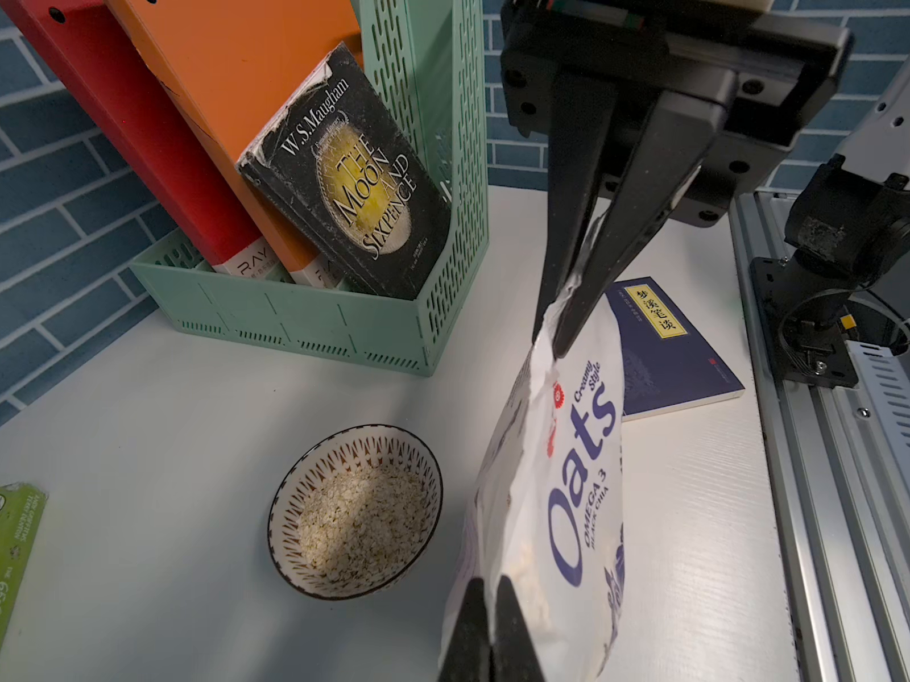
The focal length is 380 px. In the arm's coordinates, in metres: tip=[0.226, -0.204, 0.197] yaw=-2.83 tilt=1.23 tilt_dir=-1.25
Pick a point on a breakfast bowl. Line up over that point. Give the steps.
Breakfast bowl: at (367, 449)
Spot straight below the gripper: (489, 582)
Error right in the image ~ -0.099 m
Error up in the image ~ 0.127 m
Image right, in the arm's axes = (cos(yaw), sin(yaw)) = (cos(-2.83), sin(-2.83)) = (-0.952, -0.307)
Image up, in the arm's axes = (-sin(yaw), cos(yaw)) = (0.307, -0.952)
Move = error right * image right + error up * image up = -0.099 * (-0.952, -0.307) + 0.127 * (0.307, -0.952) = (0.133, -0.091) m
Goal = tip + move = (0.226, -0.204) + (0.133, -0.091) = (0.359, -0.295) m
Length of the move = sqrt(0.133**2 + (-0.091)**2) = 0.161 m
Lined up to begin with (within 0.02 m)? 0.161 >= 0.02, so no
